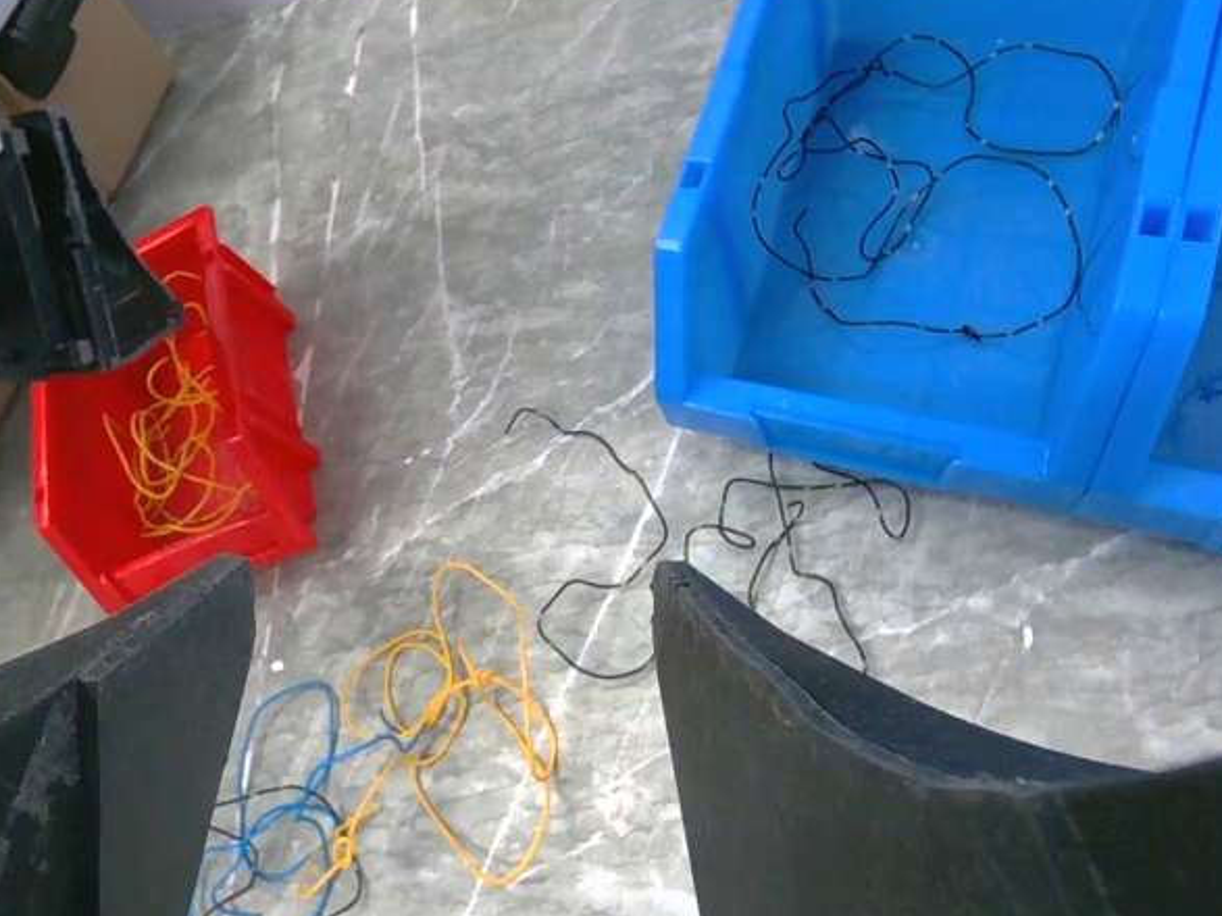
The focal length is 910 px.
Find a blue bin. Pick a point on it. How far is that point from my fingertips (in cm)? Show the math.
Where the fingertips would meet: pixel (447, 580), depth ≈ 14.9 cm
Blue bin: pixel (744, 357), depth ≈ 40.8 cm
Ahead = object depth - fingertip depth = 40.8 - 14.9 = 25.9 cm
Right of the fingertips ≈ 12.4 cm
Down from the fingertips ≈ -6.8 cm
Total distance = √(ahead² + right² + down²) = √(25.9² + 12.4² + (-6.8)²) = 29.5 cm
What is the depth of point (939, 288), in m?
0.386
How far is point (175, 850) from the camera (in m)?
0.112
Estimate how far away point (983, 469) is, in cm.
31.1
